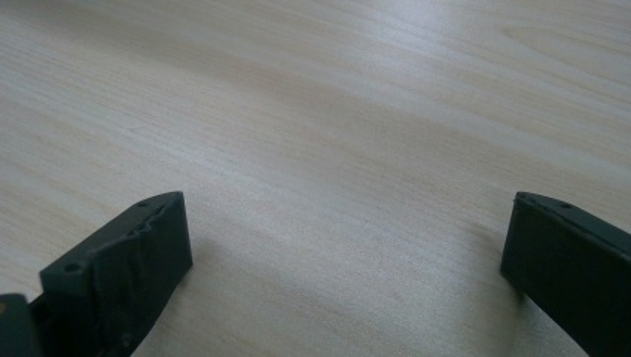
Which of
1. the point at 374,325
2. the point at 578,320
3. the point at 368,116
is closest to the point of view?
the point at 578,320

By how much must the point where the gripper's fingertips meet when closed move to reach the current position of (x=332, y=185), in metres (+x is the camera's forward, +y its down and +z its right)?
(0.002, -0.004, -0.003)

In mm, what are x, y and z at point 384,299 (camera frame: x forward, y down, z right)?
(98, 37, 21)

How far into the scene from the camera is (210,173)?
11.6 cm

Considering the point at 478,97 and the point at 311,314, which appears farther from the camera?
the point at 478,97

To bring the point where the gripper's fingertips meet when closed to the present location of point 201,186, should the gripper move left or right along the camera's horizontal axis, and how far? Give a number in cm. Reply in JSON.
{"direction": "left", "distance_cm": 4.9}

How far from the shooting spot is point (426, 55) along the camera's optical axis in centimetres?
14.0

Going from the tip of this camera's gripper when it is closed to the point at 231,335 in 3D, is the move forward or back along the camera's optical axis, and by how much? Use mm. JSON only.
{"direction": "back", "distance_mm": 18}

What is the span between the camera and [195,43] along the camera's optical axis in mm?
144

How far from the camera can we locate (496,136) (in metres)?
0.122

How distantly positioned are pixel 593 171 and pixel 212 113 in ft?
0.468

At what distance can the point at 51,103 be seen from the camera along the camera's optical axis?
0.426 ft

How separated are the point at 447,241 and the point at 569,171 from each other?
0.178 feet

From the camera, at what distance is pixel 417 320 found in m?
0.095

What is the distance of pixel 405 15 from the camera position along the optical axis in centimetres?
15.1

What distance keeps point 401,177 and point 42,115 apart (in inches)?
5.57

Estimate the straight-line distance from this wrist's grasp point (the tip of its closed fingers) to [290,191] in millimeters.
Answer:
17

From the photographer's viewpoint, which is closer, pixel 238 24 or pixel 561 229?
pixel 561 229

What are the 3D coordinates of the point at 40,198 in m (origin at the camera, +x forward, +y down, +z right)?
(0.112, 0.007, -0.095)

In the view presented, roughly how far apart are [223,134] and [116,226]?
6.5 cm

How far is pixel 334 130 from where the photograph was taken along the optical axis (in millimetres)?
124

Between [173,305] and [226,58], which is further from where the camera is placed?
[226,58]

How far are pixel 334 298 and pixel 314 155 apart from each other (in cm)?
5.0

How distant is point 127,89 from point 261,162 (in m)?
0.067

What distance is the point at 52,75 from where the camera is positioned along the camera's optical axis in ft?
0.446

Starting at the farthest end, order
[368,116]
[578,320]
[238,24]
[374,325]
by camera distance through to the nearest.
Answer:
[238,24] → [368,116] → [374,325] → [578,320]

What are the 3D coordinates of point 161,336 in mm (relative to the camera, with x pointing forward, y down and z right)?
(94, 46, -45)
